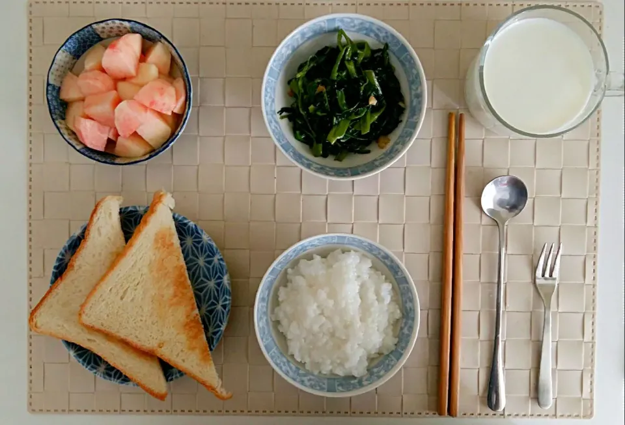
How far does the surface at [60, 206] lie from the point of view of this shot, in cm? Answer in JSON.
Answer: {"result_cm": 58.6}
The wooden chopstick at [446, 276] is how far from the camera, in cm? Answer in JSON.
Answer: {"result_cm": 57.0}
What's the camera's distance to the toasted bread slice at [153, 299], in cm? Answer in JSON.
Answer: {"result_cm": 55.0}
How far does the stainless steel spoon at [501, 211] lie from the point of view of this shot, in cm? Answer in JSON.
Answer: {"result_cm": 57.9}
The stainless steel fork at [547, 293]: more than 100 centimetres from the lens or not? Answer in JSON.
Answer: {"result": false}
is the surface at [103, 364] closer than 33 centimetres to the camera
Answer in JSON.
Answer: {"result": false}
